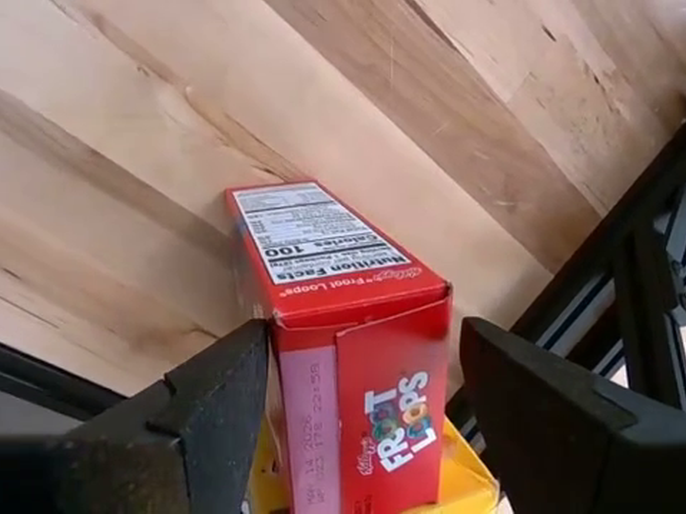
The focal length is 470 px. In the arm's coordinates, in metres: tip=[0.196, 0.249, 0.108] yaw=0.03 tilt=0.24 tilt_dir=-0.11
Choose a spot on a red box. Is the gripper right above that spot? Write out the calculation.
Red box: at (354, 299)
Going straight down, the gripper lands at: (369, 335)
Error right in the picture ≈ -0.006 m
Error up in the picture ≈ 0.011 m
Picture right, in the arm's axes = (cos(yaw), sin(yaw)) = (cos(0.03), sin(0.03)) = (1.000, 0.030)
Picture up, in the arm's axes = (-sin(yaw), cos(yaw)) = (-0.030, 1.000)
Move = error right * picture right + error up * picture up = -0.006 * (1.000, 0.030) + 0.011 * (-0.030, 1.000) = (-0.006, 0.011) m
New position = tip + move = (0.196, 0.249) + (-0.006, 0.011) = (0.190, 0.260) m
Length of the move = sqrt((-0.006)^2 + 0.011^2) = 0.013 m
Lined up (within 0.02 m)? 0.013 < 0.02, so yes
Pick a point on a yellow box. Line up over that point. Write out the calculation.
Yellow box: at (469, 490)
Going straight down, the gripper lands at: (369, 335)
Error right in the picture ≈ 0.030 m
Error up in the picture ≈ -0.053 m
Picture right, in the arm's axes = (cos(yaw), sin(yaw)) = (cos(0.03), sin(0.03)) = (1.000, 0.030)
Picture up, in the arm's axes = (-sin(yaw), cos(yaw)) = (-0.030, 1.000)
Move = error right * picture right + error up * picture up = 0.030 * (1.000, 0.030) + (-0.053) * (-0.030, 1.000) = (0.032, -0.052) m
New position = tip + move = (0.196, 0.249) + (0.032, -0.052) = (0.228, 0.197) m
Length of the move = sqrt(0.032^2 + (-0.052)^2) = 0.061 m
Lined up already (within 0.02 m)? 0.061 >= 0.02, so no
